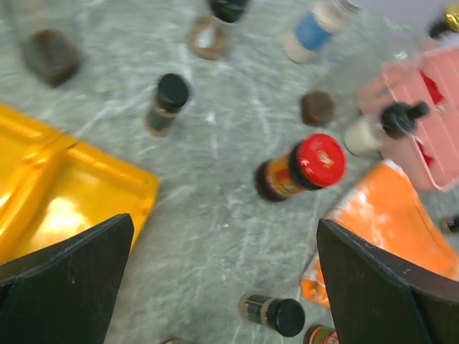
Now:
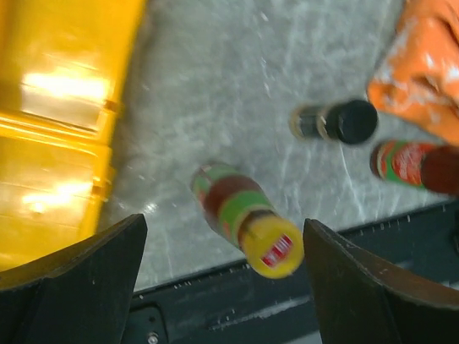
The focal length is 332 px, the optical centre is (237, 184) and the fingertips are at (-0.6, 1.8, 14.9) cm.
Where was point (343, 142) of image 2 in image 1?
[278, 333]
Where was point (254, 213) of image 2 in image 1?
out of view
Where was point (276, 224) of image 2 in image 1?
out of view
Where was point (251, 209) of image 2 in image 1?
out of view
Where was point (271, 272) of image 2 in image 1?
out of view
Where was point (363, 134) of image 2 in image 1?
[293, 331]
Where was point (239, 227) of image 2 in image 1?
out of view
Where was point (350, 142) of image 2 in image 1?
[284, 335]
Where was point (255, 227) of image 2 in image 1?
out of view
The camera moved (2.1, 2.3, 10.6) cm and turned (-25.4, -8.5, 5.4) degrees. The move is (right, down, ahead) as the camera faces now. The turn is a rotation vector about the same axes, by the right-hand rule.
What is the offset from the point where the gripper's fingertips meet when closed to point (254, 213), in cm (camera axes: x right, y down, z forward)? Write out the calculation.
In image 1: out of view, so can't triangulate
Depth ≈ 19.9 cm
Right of the camera = (x - centre x) × depth / focal length = (254 - 237) × 19.9 / 332 = 1.0 cm
Down from the camera = (y - centre y) × depth / focal length = (213 - 184) × 19.9 / 332 = 1.7 cm
Offset = (right, down, depth) - fingertips = (1.0, 1.7, 19.9) - (-0.6, 1.8, 14.9) = (1.6, -0.1, 5.0) cm
Is that point where the fingertips would close? no
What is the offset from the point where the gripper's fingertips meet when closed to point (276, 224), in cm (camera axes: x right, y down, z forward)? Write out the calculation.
In image 1: out of view, so can't triangulate
Depth ≈ 18.1 cm
Right of the camera = (x - centre x) × depth / focal length = (276 - 237) × 18.1 / 332 = 2.1 cm
Down from the camera = (y - centre y) × depth / focal length = (224 - 184) × 18.1 / 332 = 2.2 cm
Offset = (right, down, depth) - fingertips = (2.1, 2.2, 18.1) - (-0.6, 1.8, 14.9) = (2.7, 0.4, 3.2) cm
Is that point where the fingertips would close? no
